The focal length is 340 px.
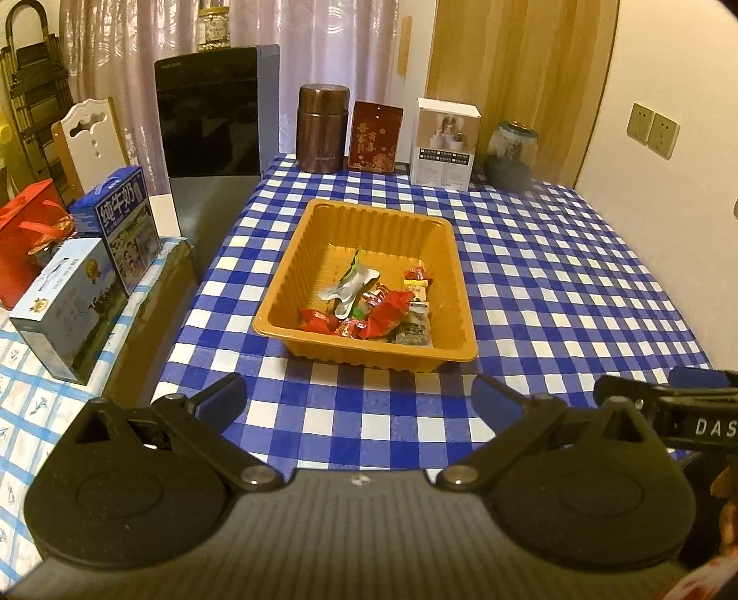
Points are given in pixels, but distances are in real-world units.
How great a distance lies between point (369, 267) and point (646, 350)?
47.8 centimetres

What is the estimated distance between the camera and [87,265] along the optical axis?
58.7cm

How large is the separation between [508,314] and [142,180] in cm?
93.5

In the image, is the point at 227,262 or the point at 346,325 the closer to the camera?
the point at 346,325

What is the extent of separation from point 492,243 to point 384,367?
0.353 meters

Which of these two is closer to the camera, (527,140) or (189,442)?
(189,442)

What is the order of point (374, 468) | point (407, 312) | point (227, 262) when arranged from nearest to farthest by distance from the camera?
point (374, 468)
point (407, 312)
point (227, 262)

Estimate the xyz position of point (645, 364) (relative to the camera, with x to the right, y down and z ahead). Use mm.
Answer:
(441, 112, 380)

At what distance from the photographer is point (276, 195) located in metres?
0.647

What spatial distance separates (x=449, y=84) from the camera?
70.4 cm

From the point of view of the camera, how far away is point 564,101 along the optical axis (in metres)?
0.701

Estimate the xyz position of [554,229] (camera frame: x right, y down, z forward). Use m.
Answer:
(0.429, -0.136, 0.659)

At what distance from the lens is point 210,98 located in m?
0.769

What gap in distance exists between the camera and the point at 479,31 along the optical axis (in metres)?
0.604

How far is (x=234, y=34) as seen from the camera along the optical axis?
122.2 cm

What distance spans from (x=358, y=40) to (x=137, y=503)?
1699mm

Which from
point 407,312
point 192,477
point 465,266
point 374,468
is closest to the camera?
point 192,477

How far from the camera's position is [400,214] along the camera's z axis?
505mm

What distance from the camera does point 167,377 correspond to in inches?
12.80

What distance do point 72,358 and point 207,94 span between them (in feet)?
2.436

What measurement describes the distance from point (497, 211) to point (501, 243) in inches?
5.27

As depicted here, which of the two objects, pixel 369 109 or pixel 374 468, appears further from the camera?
pixel 369 109

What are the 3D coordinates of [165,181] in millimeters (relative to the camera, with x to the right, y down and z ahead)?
(-1147, -653, 1744)
